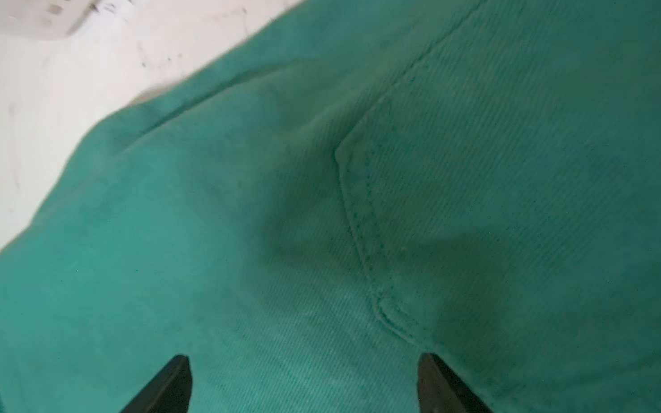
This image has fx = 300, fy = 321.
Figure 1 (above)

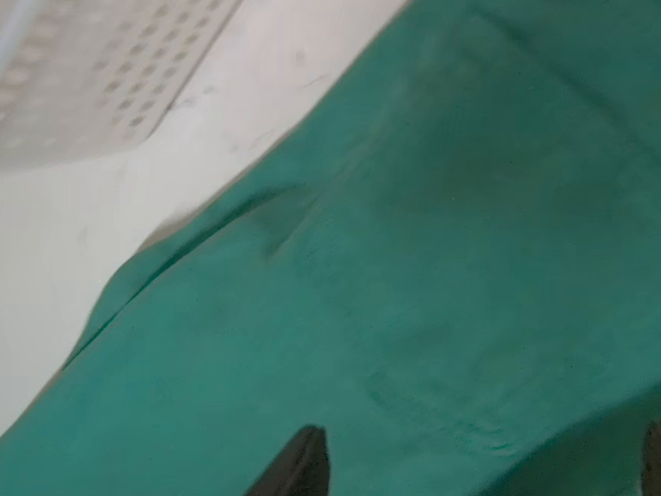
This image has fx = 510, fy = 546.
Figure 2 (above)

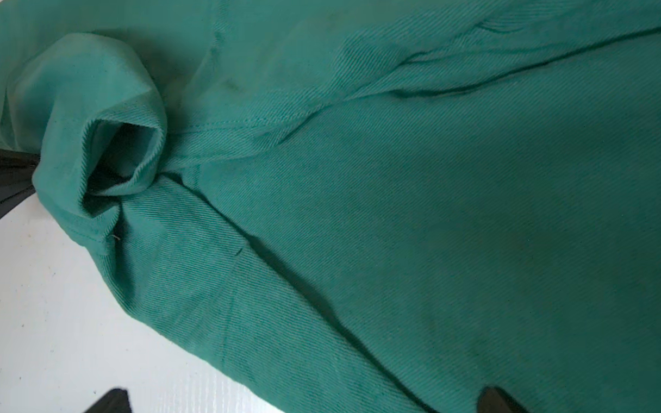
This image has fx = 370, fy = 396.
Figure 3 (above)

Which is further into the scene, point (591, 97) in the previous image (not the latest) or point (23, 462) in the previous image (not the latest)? point (23, 462) in the previous image (not the latest)
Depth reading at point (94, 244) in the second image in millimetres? 341
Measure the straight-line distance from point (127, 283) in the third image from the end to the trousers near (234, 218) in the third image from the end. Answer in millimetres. 72
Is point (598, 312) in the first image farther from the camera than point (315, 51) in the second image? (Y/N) N
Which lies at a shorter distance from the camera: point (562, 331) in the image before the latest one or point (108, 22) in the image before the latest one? point (562, 331) in the image before the latest one
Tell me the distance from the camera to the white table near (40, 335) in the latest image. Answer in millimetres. 313
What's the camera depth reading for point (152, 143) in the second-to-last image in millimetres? 319
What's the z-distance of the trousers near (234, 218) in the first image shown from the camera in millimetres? 131
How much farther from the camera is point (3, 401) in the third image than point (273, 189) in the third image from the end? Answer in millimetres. 201
